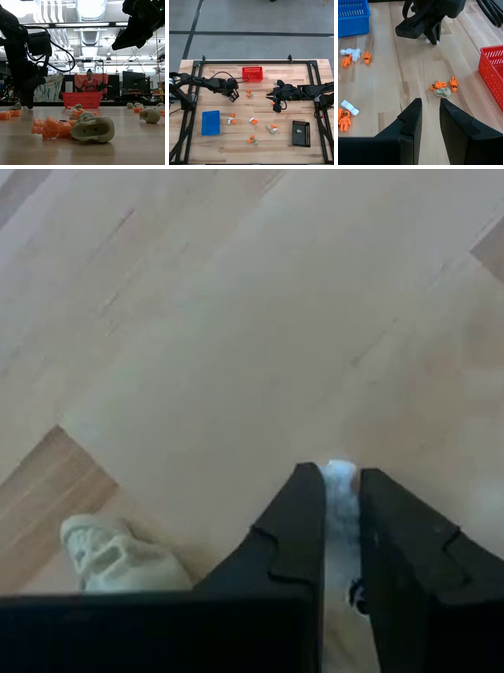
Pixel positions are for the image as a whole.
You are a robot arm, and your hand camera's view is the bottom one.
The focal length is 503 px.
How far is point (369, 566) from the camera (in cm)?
8.7
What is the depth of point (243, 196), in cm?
11.7
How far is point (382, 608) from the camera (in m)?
0.078
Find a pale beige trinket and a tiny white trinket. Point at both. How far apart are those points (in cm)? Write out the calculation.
Pale beige trinket: at (115, 556), depth ≈ 11.2 cm
Tiny white trinket: at (338, 480), depth ≈ 9.8 cm
Offset across the image ≈ 5.3 cm
Depth offset = 11.2 - 9.8 = 1.4 cm
Straight-line distance = sqrt(offset across the image^2 + depth offset^2) = sqrt(5.3^2 + 1.4^2) = 5.5 cm
